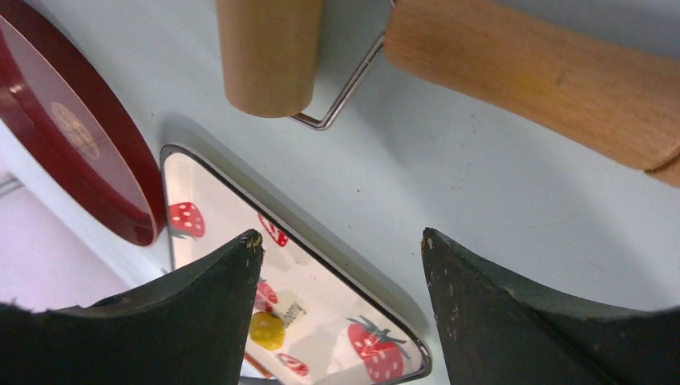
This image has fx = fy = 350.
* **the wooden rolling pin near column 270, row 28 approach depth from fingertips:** 4 centimetres
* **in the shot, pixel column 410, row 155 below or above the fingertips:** above
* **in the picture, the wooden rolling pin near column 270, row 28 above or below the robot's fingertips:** above
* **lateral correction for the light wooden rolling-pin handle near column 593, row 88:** right: 6 centimetres
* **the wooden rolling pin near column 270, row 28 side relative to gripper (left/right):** left
